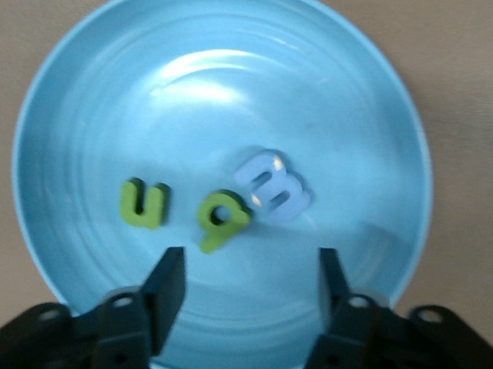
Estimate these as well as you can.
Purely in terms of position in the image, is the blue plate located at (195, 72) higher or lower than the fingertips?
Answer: The blue plate located at (195, 72) is higher in the image.
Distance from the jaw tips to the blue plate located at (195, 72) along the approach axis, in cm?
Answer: 4 cm more.
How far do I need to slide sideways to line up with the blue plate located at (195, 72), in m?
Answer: 0.03 m to the left or so.
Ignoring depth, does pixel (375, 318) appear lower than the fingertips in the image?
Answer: Yes.
